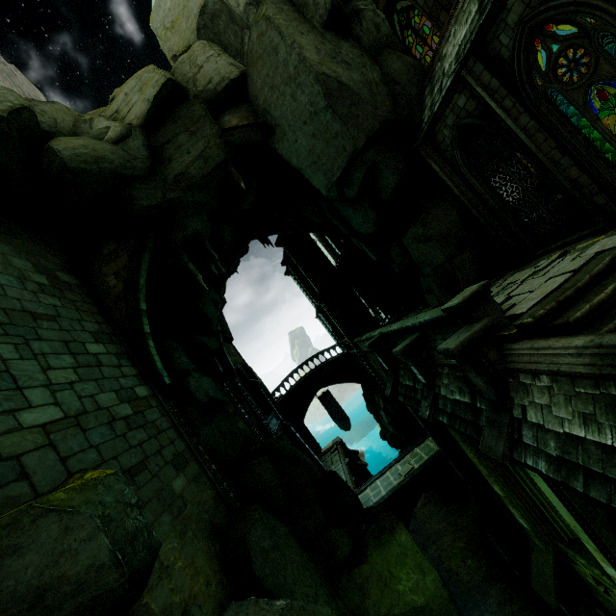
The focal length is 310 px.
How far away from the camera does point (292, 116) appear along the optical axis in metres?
12.0

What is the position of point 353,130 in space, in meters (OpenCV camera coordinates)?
(1.68, -6.54, 11.34)

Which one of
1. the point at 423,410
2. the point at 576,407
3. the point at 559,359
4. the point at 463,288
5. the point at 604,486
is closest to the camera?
the point at 604,486

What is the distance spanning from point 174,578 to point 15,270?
353 inches

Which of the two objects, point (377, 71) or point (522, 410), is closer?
point (522, 410)

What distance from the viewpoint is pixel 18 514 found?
376 cm

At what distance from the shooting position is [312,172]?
42.3ft

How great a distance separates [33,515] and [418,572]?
496 inches

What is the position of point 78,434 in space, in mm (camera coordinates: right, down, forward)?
(-5174, 2852, 6941)

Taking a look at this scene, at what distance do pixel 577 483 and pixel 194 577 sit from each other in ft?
26.6

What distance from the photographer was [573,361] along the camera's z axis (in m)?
4.98

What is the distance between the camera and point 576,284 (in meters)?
6.03

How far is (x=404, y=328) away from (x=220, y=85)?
12.2 meters

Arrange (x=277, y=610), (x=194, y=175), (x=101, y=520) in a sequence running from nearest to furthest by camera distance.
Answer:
(x=101, y=520), (x=277, y=610), (x=194, y=175)

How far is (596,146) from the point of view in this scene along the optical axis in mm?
7055

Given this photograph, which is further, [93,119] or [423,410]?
[93,119]

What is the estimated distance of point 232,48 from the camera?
1353 centimetres

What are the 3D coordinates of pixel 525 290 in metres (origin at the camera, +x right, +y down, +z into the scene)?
(5.50, -0.45, 7.81)

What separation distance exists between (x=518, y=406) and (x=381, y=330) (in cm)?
960

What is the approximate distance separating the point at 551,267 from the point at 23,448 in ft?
40.5

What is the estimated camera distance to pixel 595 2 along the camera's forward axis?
559 centimetres

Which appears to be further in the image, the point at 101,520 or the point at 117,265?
the point at 117,265

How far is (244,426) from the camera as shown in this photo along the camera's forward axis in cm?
1722
